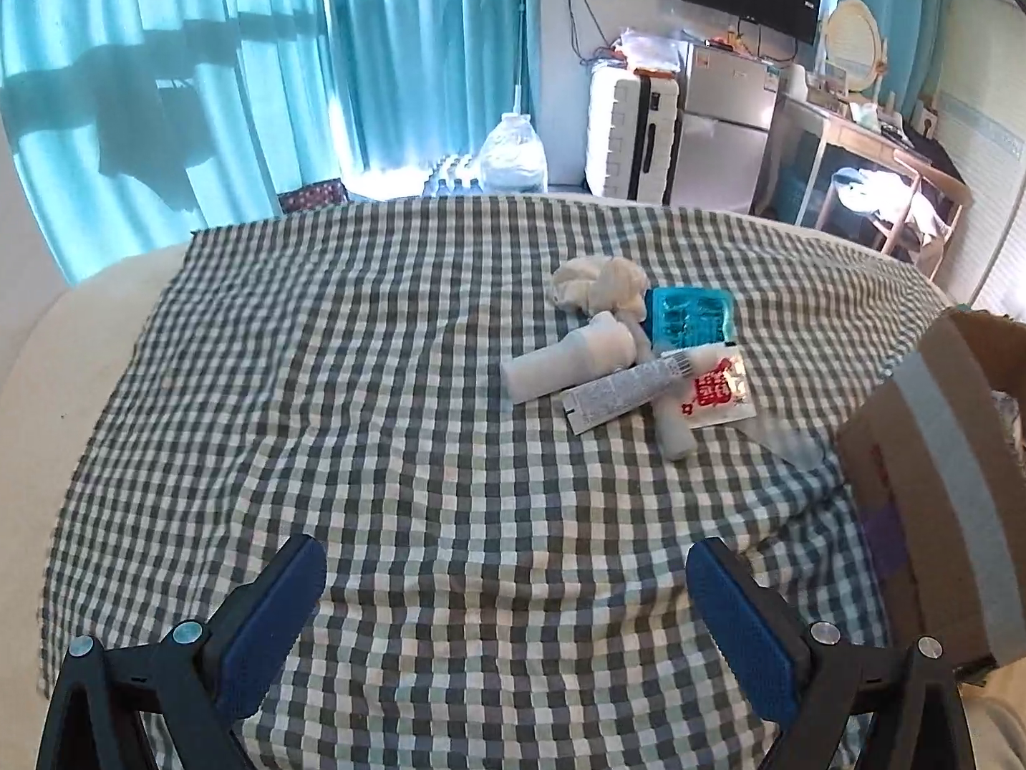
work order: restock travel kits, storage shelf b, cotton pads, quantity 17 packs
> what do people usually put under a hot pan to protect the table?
a trivet or heat mat
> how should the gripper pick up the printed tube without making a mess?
grip it gently around the middle so the contents don't get squeezed out.
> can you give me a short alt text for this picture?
an open two-jawed gripper faces a small pile of assorted items on a checked cloth in a sunny room.
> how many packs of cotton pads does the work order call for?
it calls for 17 packs of cotton pads.
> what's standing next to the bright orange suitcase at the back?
the suitcase is white; a small fridge is beside it
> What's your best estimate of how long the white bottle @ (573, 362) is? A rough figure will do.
It's about 10 cm long.
